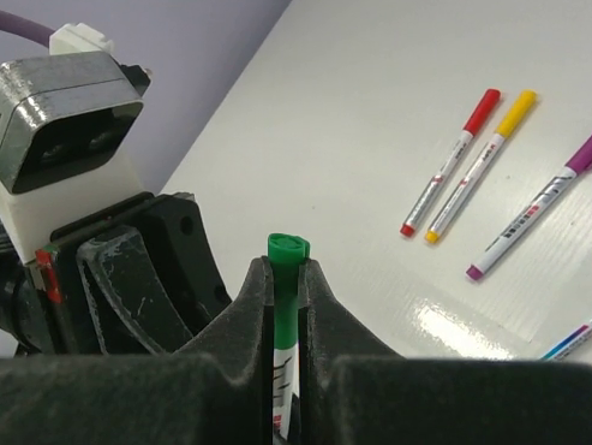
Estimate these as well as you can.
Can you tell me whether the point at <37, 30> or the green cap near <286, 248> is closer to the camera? Going with the green cap near <286, 248>.
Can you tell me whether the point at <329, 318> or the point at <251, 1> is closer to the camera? Going with the point at <329, 318>.
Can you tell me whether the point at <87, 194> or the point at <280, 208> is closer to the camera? Going with the point at <87, 194>.
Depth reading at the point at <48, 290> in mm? Estimated at 166 millimeters.
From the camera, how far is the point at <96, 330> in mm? The camera is 172 millimeters from the point at <96, 330>.
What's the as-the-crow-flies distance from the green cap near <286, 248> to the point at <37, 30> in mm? approx 131 millimeters
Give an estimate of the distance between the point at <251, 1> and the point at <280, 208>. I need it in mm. roughly 374 millimeters
